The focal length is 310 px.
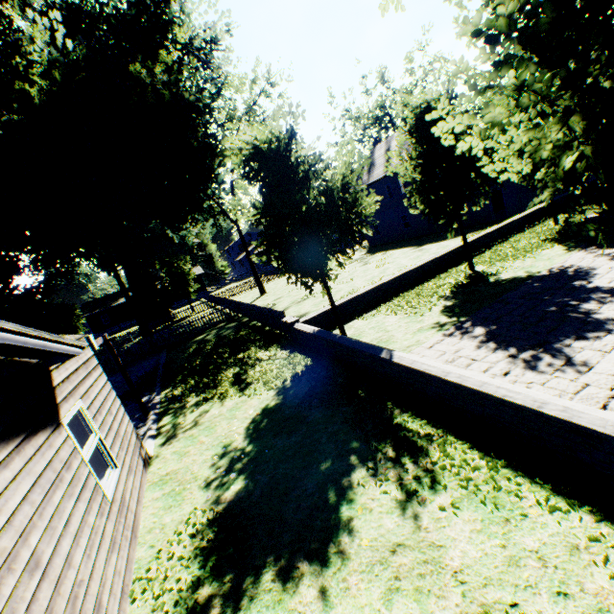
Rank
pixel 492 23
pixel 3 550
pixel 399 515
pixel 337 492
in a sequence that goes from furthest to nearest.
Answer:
1. pixel 337 492
2. pixel 399 515
3. pixel 3 550
4. pixel 492 23

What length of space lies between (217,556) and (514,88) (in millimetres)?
6689

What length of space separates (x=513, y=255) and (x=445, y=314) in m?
6.08

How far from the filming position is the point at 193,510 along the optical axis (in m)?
5.57

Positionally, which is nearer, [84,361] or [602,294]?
[84,361]

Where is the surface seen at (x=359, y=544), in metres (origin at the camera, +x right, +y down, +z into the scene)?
(0.68, 3.08, 3.98)

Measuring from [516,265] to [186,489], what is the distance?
13.4 metres

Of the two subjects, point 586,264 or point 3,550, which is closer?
point 3,550

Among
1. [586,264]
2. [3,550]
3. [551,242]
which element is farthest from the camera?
[551,242]

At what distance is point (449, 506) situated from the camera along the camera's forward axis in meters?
4.04

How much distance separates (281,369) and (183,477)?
14.5 ft

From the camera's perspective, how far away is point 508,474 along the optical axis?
4.16 meters

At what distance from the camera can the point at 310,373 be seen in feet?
30.6

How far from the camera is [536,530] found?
11.3ft

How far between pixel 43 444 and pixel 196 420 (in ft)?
17.4

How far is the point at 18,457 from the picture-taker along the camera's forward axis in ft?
11.7

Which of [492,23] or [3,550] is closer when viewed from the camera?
[492,23]

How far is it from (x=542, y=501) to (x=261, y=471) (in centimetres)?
445

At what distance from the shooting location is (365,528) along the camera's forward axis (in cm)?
416

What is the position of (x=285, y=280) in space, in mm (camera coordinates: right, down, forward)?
(-2562, -3131, 36438)

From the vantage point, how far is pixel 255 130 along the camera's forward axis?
9562 millimetres

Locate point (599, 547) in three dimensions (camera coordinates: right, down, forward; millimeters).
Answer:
(2949, 2426, 3100)

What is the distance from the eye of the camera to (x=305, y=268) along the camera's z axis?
10734mm
